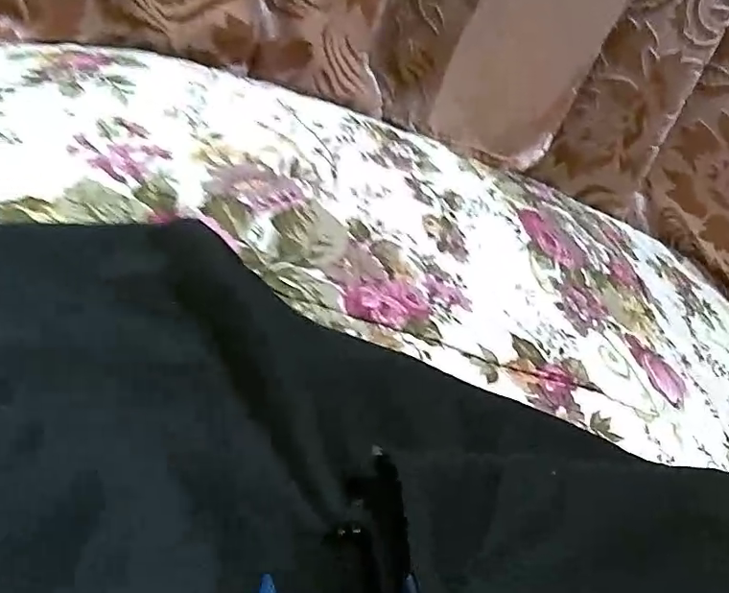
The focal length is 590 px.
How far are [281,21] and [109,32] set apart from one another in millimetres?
139

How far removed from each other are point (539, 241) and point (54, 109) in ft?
1.130

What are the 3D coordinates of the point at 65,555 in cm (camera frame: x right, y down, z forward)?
(-7.4, 6.0, 12.1)

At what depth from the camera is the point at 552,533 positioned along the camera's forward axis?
0.595 ft

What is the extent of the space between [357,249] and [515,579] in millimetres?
195

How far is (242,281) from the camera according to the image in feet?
0.646

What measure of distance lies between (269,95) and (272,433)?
1.031ft

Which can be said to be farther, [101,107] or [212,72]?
[212,72]

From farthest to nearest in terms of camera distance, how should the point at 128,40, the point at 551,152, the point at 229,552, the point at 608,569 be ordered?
the point at 551,152
the point at 128,40
the point at 608,569
the point at 229,552

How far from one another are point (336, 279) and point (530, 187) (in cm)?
29.6

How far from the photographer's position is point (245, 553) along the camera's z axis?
0.143 m

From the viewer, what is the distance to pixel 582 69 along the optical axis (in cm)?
44.6

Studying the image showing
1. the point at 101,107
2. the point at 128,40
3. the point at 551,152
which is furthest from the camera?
the point at 551,152

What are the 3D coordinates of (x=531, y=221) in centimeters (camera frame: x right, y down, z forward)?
(13.1, -6.3, 45.2)

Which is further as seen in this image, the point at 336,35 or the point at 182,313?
the point at 336,35

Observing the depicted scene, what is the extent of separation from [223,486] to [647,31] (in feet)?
1.640

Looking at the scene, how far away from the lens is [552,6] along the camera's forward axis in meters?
0.410

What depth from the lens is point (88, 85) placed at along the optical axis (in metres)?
0.337

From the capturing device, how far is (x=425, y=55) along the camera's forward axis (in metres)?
0.499

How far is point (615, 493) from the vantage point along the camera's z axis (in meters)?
0.204

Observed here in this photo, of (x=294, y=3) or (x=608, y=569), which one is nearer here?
(x=608, y=569)

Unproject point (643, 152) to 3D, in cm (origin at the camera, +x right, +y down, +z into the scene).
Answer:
(28.0, -15.9, 54.6)

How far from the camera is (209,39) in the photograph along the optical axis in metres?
0.450
